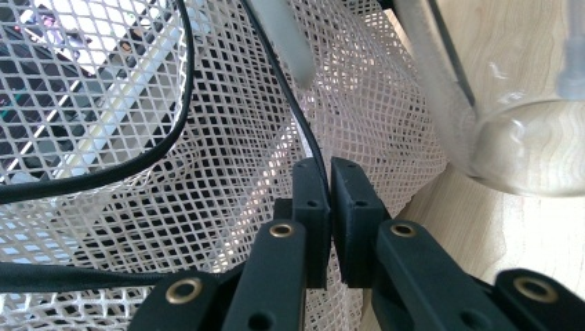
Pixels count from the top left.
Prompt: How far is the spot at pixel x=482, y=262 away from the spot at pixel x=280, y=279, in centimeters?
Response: 23.5 centimeters

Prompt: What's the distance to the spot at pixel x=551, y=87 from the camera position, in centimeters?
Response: 25.9 centimeters

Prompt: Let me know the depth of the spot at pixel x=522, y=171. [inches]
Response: 9.6 inches

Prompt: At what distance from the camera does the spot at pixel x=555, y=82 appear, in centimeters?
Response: 25.9 centimeters

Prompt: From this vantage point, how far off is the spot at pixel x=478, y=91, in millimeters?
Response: 297 millimeters

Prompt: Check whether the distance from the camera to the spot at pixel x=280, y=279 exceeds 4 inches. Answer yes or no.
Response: No

